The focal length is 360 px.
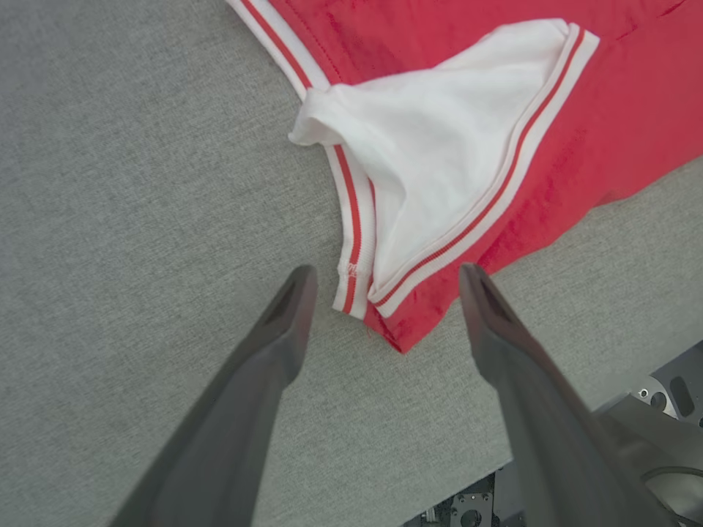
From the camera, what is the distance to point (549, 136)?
16.1cm

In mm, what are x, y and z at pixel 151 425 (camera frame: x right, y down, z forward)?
(-98, 80, 182)

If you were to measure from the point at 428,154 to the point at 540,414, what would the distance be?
113 mm

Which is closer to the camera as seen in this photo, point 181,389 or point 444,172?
point 444,172

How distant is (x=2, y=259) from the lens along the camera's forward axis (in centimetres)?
16.7

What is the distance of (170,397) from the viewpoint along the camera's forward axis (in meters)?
0.18

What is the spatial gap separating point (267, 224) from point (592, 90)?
0.17 metres

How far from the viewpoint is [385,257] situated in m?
0.16

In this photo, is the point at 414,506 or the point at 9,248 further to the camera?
the point at 414,506

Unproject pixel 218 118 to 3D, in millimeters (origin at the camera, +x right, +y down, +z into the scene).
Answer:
(-60, -67, 164)

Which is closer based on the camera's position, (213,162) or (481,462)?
(213,162)

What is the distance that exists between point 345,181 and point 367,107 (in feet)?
0.12

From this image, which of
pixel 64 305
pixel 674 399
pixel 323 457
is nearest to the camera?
pixel 64 305

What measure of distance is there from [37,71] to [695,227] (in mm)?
354

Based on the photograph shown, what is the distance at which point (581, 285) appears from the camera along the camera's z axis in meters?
0.19

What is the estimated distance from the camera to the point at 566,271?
0.19m

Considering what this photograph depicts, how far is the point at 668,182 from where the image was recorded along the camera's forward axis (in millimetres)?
186

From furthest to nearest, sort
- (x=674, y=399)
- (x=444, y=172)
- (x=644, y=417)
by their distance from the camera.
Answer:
(x=674, y=399)
(x=644, y=417)
(x=444, y=172)

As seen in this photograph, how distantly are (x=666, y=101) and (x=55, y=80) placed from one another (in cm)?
30.3

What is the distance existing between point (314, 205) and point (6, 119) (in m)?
0.14

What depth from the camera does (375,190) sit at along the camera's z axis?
160mm

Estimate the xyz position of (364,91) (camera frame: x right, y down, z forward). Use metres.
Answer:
(0.005, -0.069, 0.141)

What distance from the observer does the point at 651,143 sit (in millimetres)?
174
